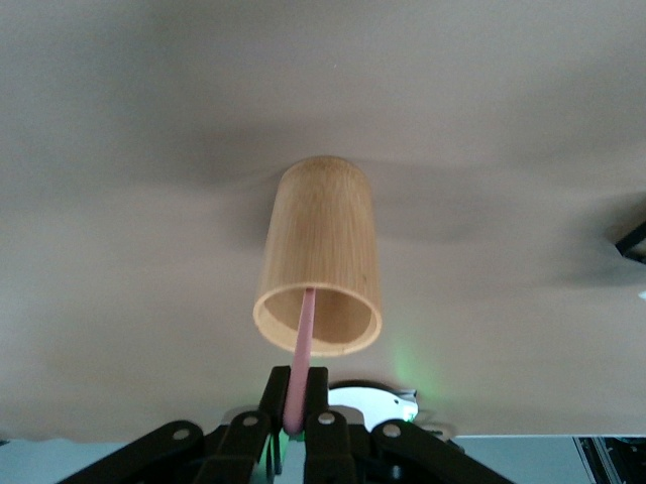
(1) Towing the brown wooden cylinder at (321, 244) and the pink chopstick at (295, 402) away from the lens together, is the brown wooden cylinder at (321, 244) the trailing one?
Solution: No.
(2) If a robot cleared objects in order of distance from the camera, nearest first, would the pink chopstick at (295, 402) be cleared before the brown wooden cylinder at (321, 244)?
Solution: Yes.
